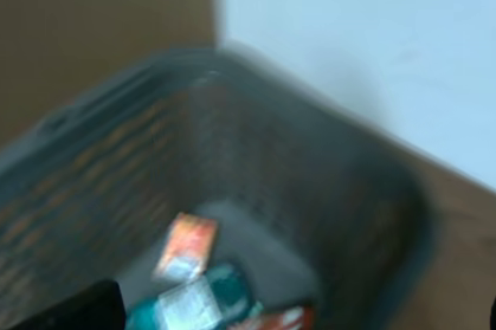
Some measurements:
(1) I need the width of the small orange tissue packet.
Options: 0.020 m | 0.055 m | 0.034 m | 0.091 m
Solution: 0.055 m
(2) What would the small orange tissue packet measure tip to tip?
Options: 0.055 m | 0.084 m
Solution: 0.084 m
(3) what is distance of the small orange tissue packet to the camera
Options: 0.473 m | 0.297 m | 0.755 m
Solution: 0.473 m
